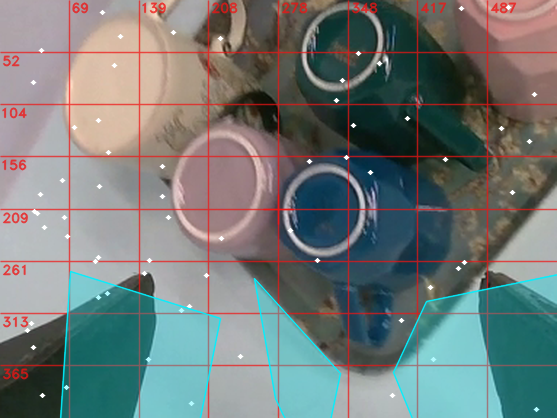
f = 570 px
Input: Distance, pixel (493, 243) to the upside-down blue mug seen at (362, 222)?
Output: 12.1 centimetres
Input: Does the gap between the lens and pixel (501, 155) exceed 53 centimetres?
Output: No
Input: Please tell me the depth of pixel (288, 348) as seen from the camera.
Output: 42.1 centimetres
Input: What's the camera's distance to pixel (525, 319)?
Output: 11.2 centimetres
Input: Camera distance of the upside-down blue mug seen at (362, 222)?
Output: 28.0 centimetres
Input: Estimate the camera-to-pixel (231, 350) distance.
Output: 44.6 centimetres
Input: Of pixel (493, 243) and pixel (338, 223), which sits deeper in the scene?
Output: Pixel (493, 243)
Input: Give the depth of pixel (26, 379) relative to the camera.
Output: 8.9 centimetres
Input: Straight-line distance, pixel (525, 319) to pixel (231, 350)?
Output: 35.6 centimetres
